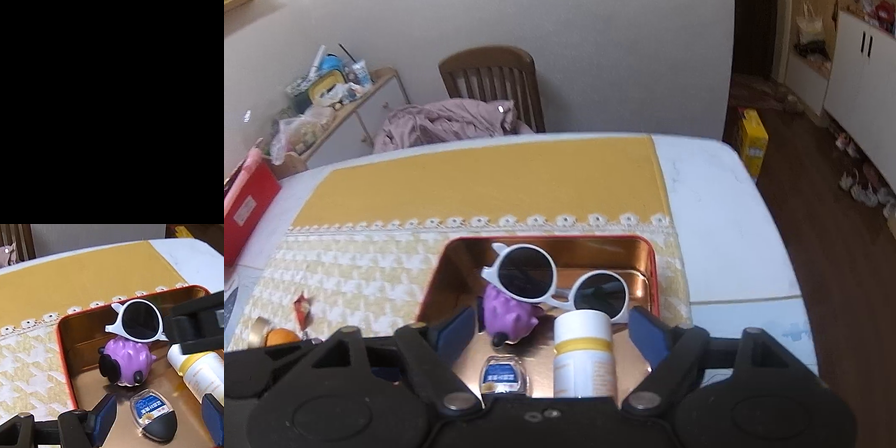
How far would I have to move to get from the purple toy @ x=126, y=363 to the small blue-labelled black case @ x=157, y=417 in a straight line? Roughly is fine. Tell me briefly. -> roughly 0.06 m
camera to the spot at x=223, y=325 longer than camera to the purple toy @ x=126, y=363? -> nope
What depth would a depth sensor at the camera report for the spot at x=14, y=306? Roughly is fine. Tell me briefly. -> It's roughly 0.38 m from the lens.
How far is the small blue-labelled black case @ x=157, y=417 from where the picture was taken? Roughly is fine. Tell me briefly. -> 0.22 m.
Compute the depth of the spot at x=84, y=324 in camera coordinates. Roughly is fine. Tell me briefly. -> Estimated at 0.28 m.
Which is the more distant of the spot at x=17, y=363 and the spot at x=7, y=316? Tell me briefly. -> the spot at x=7, y=316
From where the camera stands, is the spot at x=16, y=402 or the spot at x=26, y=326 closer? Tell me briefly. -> I'd say the spot at x=16, y=402.
